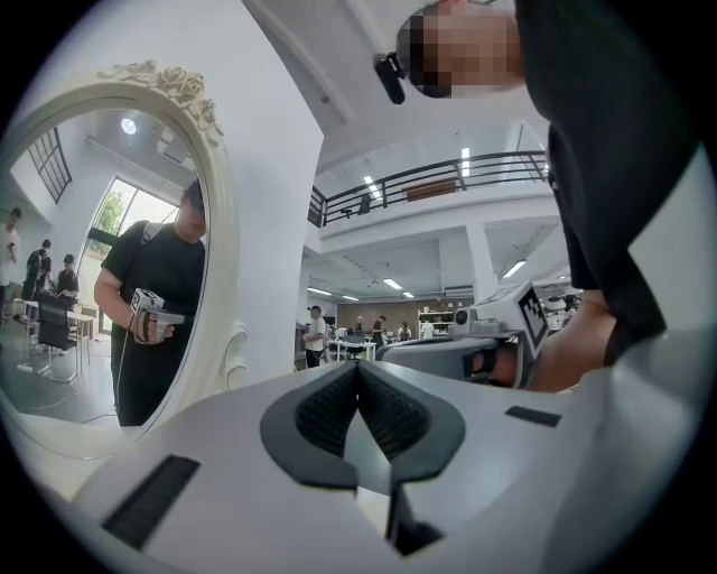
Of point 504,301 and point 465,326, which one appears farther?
point 465,326

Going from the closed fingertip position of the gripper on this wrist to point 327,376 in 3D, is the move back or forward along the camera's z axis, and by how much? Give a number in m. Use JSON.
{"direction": "back", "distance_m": 0.023}

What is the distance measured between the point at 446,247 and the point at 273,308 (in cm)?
285.2

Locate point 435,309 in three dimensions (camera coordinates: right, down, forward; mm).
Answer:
(2239, 715, 4557)

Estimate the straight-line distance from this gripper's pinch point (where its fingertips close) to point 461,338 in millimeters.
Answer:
129

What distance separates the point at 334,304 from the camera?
5.14m

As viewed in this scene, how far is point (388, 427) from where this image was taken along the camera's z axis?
0.07 m

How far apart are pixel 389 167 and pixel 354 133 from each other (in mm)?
1194

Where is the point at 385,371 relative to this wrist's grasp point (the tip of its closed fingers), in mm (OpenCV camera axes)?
(8, -4, -21)

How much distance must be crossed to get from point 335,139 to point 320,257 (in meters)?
2.88

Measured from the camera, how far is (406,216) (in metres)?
2.30

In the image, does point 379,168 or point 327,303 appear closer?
point 379,168

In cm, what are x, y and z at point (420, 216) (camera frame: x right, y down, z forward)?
(89.7, -96.3, 220.6)

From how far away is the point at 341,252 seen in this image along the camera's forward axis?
2951 millimetres

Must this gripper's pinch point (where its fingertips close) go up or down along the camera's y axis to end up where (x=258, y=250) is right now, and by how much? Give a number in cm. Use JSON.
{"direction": "up", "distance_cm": 13.0}

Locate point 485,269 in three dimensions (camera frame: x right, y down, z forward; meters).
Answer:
(1.429, -0.172, 1.610)

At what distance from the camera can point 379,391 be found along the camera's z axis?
0.269 ft

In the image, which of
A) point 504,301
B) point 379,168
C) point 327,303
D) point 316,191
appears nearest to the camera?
point 504,301

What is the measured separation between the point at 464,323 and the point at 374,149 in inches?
166.90

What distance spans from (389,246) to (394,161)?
261.4 centimetres

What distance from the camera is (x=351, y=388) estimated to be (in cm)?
9.5

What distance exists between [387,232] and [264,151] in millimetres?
2232

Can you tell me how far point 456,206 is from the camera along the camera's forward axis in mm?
1937

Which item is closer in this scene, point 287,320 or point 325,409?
point 325,409

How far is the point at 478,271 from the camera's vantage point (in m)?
1.64

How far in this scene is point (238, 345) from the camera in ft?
0.83

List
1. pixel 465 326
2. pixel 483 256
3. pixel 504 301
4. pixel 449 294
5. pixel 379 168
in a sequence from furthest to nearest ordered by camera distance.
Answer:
pixel 449 294 > pixel 379 168 > pixel 483 256 > pixel 465 326 > pixel 504 301
